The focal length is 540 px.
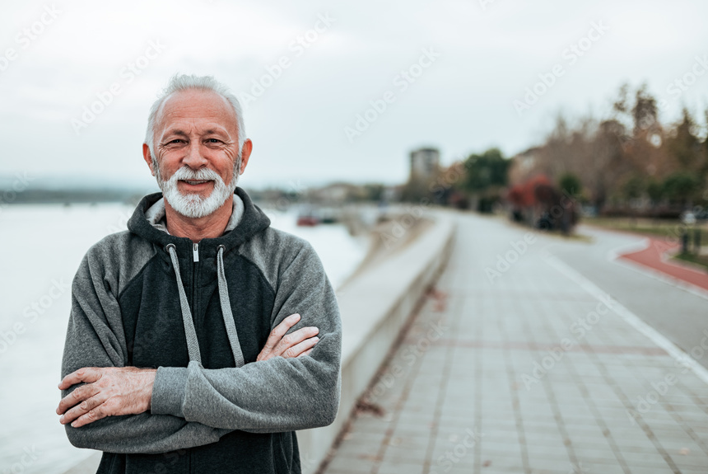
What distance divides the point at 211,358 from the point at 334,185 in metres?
57.7

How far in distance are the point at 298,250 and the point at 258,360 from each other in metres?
0.39

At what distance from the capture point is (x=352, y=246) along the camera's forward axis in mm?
46050

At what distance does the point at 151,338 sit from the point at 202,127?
0.66 meters

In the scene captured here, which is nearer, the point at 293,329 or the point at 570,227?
the point at 293,329

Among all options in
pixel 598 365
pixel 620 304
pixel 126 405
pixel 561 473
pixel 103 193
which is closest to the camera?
pixel 126 405

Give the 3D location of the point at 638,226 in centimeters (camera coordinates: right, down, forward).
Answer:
(1063, -41, 2070)

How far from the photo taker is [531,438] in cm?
431

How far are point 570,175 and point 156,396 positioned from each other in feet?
111

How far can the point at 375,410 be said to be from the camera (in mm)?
4835

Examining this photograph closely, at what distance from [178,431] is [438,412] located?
3.73m

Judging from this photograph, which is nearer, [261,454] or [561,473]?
[261,454]

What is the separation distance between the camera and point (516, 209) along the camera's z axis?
42.2 meters

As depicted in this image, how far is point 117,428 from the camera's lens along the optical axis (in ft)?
4.92

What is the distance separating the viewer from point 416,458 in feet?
13.0

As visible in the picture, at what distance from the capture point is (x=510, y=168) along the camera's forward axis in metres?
65.3

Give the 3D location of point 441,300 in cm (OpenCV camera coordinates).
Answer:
(170, 124, 1069)

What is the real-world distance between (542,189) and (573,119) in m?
9.42

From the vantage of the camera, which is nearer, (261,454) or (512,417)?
(261,454)

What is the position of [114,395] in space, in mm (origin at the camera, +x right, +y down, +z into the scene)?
(-662, 437, 1488)

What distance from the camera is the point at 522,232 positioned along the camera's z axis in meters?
32.8

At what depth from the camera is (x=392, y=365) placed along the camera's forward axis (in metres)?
6.30

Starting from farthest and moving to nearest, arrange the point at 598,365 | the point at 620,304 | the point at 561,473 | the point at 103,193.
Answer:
1. the point at 620,304
2. the point at 598,365
3. the point at 103,193
4. the point at 561,473
